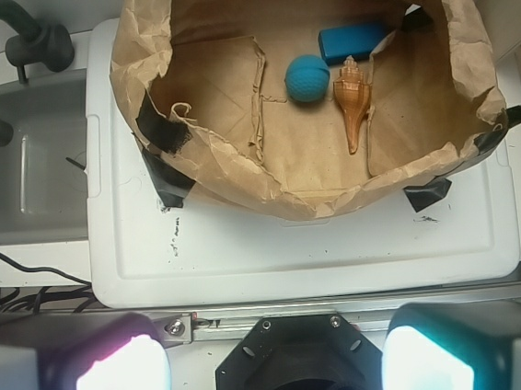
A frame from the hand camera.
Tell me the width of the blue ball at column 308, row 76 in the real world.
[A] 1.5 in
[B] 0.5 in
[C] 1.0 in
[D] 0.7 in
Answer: [A] 1.5 in
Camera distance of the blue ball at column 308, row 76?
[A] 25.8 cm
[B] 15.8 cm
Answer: [A] 25.8 cm
